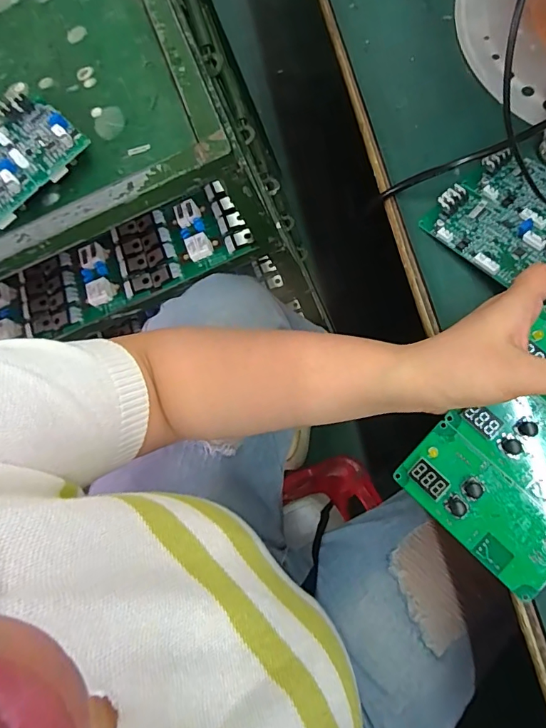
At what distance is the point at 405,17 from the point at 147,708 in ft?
1.75

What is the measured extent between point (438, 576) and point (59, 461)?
0.36 meters

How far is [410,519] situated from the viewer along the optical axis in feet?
1.59

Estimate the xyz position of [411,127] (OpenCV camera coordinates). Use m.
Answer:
(0.121, -0.205, 0.362)

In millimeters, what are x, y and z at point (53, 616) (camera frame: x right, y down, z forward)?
(-83, 97, 197)

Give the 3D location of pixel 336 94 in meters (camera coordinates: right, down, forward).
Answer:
(0.212, -0.868, 1.377)

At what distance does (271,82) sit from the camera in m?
1.41

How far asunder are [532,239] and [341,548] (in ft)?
1.22

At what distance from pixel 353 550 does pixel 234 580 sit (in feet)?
0.85

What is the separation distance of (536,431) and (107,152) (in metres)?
0.37

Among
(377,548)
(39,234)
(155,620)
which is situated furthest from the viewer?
(377,548)

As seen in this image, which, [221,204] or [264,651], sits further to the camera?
[221,204]

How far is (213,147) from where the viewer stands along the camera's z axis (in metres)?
0.32

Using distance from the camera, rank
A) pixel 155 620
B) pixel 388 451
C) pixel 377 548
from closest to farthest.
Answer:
pixel 155 620
pixel 377 548
pixel 388 451

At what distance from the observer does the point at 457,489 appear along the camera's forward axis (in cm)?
27.4

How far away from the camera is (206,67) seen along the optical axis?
53.5 centimetres

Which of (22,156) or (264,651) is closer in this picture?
(264,651)

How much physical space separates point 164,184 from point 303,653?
30.7 cm

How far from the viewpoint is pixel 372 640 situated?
439 millimetres

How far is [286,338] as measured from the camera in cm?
32.0

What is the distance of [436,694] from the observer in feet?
1.37

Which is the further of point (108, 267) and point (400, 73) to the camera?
point (108, 267)

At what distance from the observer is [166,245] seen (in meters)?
0.45
